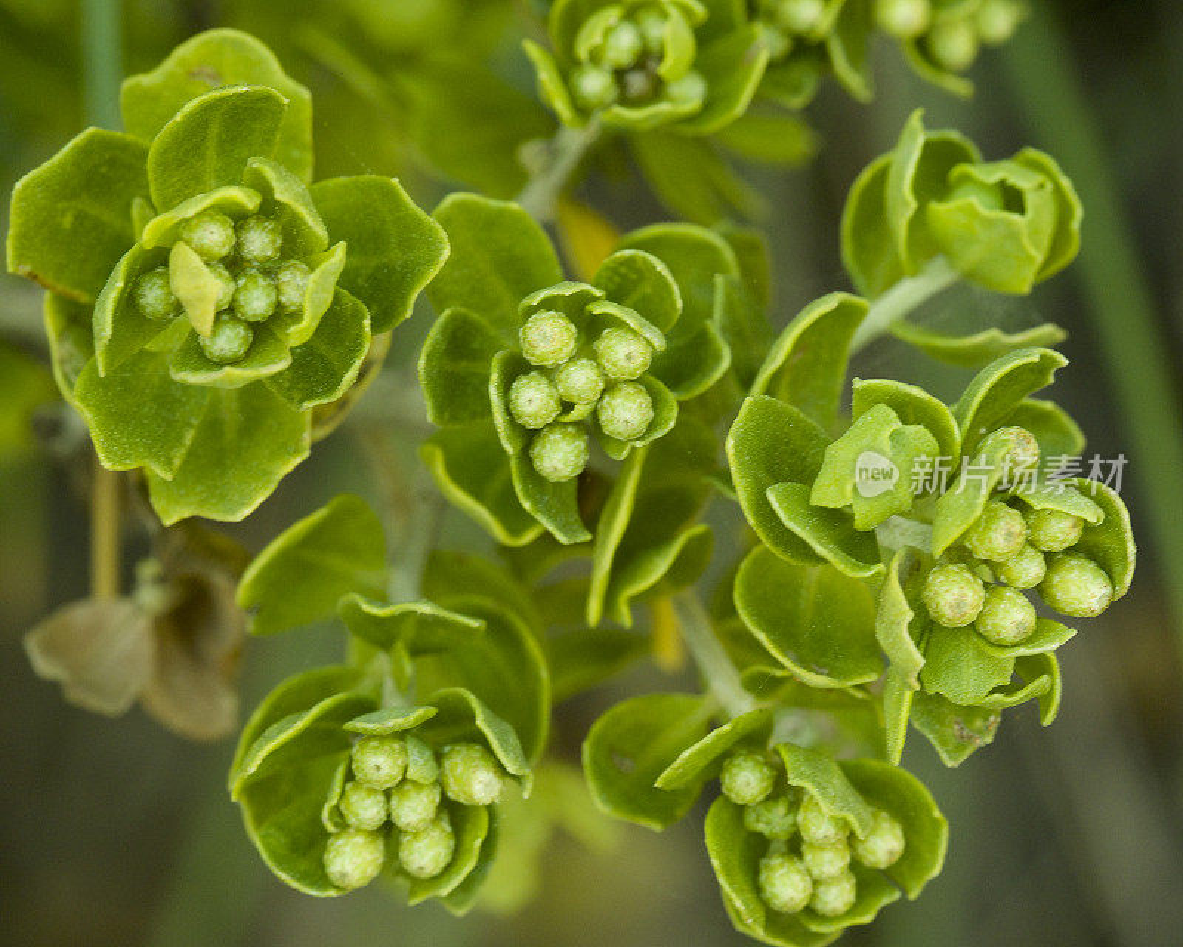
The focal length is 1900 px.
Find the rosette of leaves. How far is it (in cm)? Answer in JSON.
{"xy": [386, 721], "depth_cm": 14.3}
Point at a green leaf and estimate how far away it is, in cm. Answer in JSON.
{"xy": [218, 73], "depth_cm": 15.5}
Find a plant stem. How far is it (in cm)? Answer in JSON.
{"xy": [710, 656], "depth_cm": 16.4}
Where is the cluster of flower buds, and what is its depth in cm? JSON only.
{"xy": [405, 807], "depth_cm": 14.5}
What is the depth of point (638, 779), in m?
0.162
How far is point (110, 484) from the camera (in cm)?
19.0
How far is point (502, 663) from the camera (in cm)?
16.5
